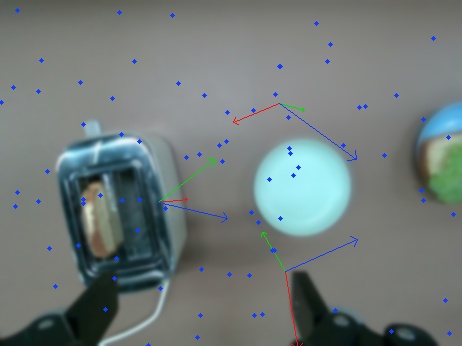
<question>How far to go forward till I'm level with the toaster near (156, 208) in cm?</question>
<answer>28.2</answer>
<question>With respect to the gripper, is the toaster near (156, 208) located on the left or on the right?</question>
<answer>left</answer>
